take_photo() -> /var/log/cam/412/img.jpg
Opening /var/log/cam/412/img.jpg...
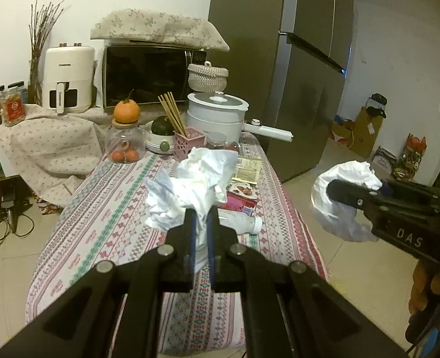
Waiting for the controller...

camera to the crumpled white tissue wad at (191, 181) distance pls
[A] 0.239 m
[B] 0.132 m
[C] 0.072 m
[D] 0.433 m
B
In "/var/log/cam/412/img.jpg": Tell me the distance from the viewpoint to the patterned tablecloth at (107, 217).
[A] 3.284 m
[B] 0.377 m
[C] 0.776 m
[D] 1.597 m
B
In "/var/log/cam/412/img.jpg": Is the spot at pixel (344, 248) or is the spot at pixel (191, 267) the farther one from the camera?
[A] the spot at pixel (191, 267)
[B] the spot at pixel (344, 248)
B
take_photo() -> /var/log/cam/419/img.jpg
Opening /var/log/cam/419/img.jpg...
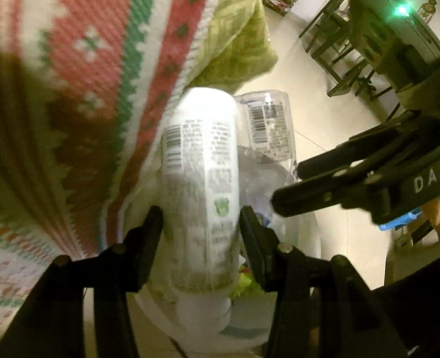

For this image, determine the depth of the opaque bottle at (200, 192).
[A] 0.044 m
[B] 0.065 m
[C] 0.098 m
C
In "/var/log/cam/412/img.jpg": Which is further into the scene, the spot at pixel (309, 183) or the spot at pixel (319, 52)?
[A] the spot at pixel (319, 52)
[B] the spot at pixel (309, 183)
B
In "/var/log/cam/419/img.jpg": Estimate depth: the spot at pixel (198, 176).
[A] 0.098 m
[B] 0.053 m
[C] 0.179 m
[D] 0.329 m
A
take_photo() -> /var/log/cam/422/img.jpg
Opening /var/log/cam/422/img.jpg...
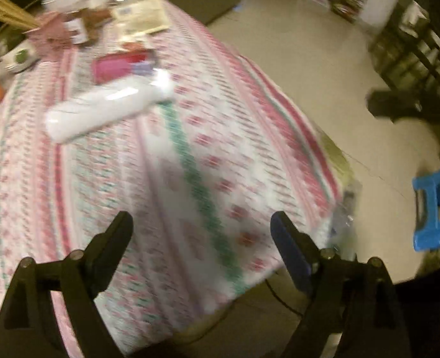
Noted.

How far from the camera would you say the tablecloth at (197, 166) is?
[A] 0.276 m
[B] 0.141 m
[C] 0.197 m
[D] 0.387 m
C
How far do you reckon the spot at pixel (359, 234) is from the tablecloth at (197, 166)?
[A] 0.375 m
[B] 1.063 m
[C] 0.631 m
C
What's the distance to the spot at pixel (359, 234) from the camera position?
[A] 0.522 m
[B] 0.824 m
A
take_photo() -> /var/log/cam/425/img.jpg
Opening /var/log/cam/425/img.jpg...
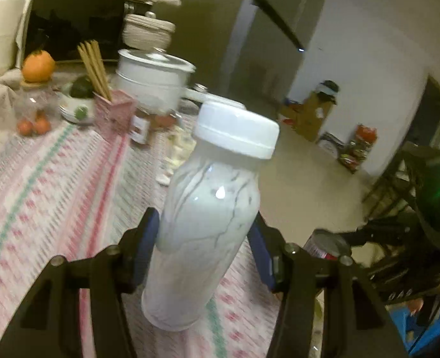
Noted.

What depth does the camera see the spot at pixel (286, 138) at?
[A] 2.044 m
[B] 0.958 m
A
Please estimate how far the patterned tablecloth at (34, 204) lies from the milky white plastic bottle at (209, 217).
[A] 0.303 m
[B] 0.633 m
A
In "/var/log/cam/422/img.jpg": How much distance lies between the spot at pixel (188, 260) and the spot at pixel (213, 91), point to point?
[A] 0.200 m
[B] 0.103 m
A
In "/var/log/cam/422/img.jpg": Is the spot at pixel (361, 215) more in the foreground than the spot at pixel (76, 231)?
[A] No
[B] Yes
A
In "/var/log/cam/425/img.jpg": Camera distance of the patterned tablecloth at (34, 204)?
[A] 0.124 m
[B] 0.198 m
B
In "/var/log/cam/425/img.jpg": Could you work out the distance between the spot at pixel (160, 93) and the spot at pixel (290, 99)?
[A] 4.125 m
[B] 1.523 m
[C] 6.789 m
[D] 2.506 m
D
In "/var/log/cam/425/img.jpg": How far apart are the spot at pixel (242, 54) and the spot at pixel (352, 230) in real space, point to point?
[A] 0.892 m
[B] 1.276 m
B
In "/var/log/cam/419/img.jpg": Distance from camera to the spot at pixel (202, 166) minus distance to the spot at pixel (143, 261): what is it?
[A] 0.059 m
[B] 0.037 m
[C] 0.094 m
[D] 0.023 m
D
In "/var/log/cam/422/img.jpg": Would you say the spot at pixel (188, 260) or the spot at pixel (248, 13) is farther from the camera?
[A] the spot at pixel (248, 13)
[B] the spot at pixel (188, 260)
A
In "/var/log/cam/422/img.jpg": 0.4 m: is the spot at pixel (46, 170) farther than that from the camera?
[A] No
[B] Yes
A
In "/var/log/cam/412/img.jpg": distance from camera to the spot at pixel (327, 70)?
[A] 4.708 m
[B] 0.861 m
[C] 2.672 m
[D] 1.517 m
B
